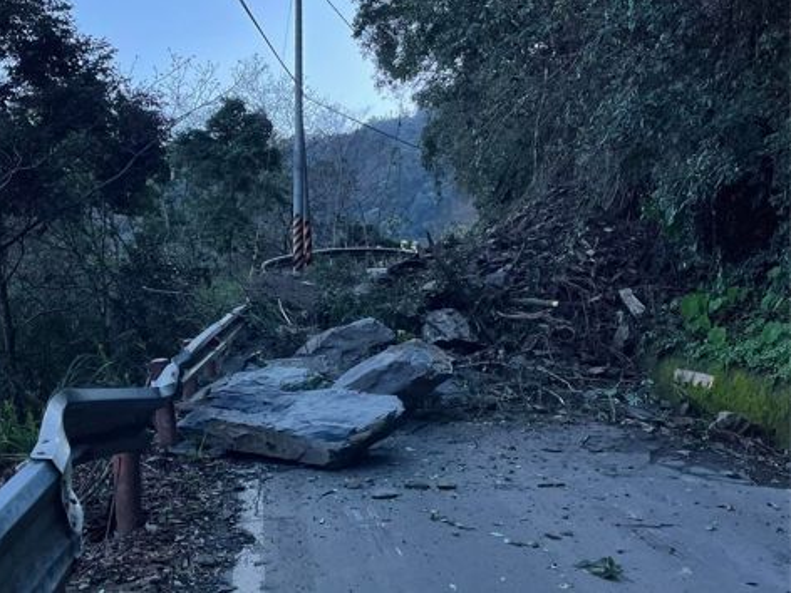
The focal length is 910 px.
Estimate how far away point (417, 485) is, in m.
6.23
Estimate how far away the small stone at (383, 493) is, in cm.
598.0
